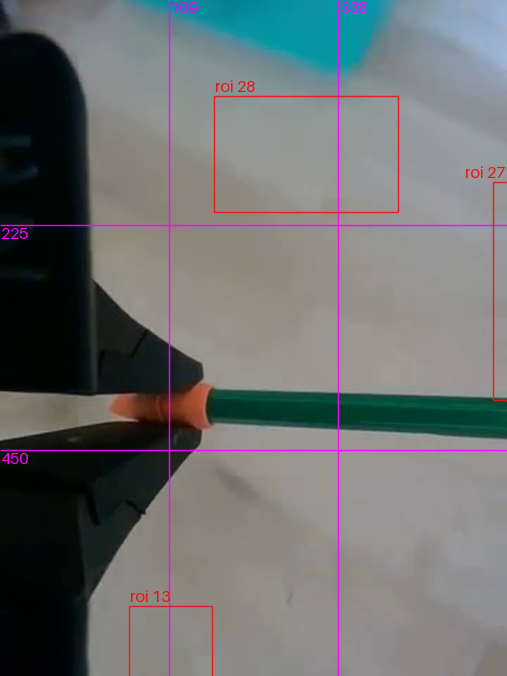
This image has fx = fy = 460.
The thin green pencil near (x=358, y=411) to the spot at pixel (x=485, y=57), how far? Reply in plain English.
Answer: The actual distance between the thin green pencil near (x=358, y=411) and the spot at pixel (x=485, y=57) is close to 29.4 centimeters.
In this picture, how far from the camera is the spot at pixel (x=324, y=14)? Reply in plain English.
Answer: The distance from the camera to the spot at pixel (x=324, y=14) is 26.9 centimeters.
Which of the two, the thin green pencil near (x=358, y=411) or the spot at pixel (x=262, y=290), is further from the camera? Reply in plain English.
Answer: Of the two, the thin green pencil near (x=358, y=411) and the spot at pixel (x=262, y=290), the farther is the spot at pixel (x=262, y=290).
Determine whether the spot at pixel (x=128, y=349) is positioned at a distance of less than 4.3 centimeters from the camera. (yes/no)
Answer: no
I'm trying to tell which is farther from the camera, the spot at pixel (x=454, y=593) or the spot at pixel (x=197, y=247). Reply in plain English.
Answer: Depth comparison of the spot at pixel (x=454, y=593) and the spot at pixel (x=197, y=247): the farther is the spot at pixel (x=197, y=247).
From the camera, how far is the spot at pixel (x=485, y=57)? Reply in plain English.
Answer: The spot at pixel (x=485, y=57) has a depth from the camera of 28.6 centimeters.
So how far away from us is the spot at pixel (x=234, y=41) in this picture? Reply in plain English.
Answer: From the viewpoint of this photo, the spot at pixel (x=234, y=41) is 29.0 centimeters away.
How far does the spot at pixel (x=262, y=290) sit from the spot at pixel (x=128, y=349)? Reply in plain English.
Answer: The estimated distance from the spot at pixel (x=262, y=290) to the spot at pixel (x=128, y=349) is 16.7 centimeters.
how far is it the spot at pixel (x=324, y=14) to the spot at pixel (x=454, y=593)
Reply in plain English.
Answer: The Euclidean distance from the spot at pixel (x=324, y=14) to the spot at pixel (x=454, y=593) measures 30.7 centimeters.
